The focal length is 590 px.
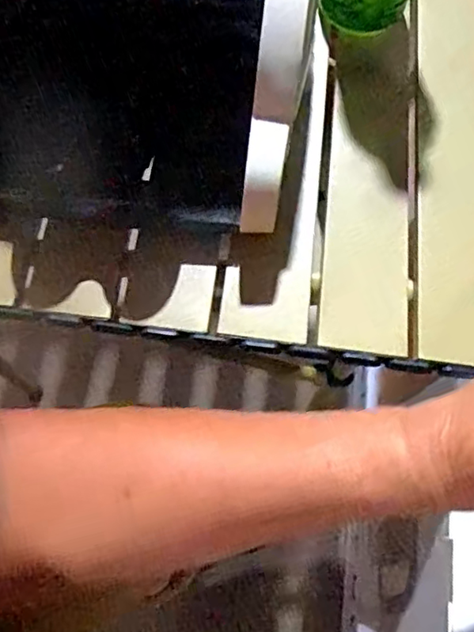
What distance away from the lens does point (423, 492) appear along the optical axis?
0.243 metres

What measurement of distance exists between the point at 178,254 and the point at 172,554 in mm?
180

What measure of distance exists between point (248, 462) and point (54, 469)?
3.58 inches

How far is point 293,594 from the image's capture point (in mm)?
791

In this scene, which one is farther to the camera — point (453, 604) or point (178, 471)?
point (453, 604)

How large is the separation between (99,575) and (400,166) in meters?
0.303

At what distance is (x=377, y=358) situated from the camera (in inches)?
14.08

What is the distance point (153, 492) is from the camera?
27.4 centimetres

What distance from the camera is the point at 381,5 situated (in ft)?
1.353

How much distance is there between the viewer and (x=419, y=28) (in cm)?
42.1

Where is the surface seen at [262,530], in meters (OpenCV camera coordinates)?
(0.011, 0.095, 0.269)

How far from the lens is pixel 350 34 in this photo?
43.9cm

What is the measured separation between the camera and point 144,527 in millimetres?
274

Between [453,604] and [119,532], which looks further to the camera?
[453,604]

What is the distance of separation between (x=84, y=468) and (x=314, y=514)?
0.107 m

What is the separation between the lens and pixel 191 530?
0.273 m

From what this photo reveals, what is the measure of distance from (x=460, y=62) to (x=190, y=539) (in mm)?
409

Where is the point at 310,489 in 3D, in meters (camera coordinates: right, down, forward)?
(0.031, 0.074, 0.258)

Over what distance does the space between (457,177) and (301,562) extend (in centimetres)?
56.8

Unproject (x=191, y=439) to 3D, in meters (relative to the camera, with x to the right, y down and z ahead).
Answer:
(-0.022, 0.058, 0.286)
